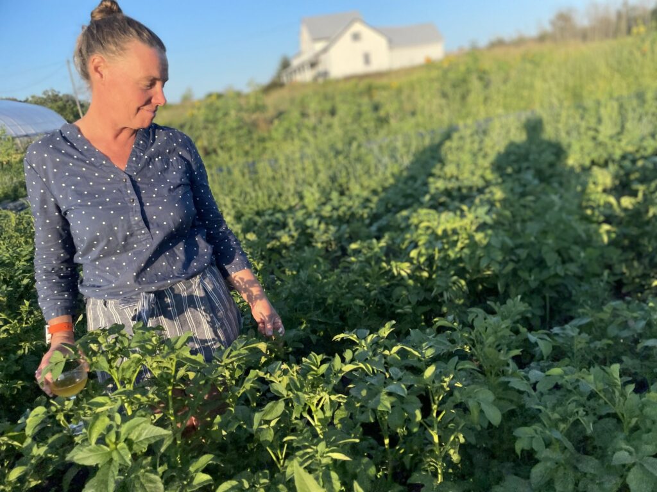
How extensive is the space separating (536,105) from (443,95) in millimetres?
2531

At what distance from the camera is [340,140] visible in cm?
984

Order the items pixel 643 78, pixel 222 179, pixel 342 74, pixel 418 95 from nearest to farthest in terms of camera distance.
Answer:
pixel 222 179 < pixel 643 78 < pixel 418 95 < pixel 342 74

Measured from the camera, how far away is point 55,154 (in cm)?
173

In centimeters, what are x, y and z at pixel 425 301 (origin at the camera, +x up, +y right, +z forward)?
(-30, 53, 314)

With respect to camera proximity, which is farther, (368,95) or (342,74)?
(342,74)

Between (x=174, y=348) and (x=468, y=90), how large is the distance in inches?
522

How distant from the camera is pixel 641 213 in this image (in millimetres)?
4270

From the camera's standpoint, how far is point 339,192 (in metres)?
6.21

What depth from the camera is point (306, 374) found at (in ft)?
5.55

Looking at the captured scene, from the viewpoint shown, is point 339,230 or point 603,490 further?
point 339,230

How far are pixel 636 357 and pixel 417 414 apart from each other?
1413 millimetres

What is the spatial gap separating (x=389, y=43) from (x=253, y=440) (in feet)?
179

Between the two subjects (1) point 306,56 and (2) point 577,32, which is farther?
(1) point 306,56

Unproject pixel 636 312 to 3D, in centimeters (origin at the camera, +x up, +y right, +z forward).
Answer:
(-29, 133, 252)

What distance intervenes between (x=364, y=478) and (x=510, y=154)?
5490mm

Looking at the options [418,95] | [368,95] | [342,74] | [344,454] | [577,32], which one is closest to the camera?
[344,454]

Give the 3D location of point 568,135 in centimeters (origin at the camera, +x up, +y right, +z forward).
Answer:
(139, 302, 732)

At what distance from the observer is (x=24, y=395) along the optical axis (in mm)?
2398

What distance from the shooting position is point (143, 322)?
5.67ft

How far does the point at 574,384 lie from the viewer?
6.09 ft

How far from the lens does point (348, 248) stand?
13.1 feet

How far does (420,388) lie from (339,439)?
333 mm
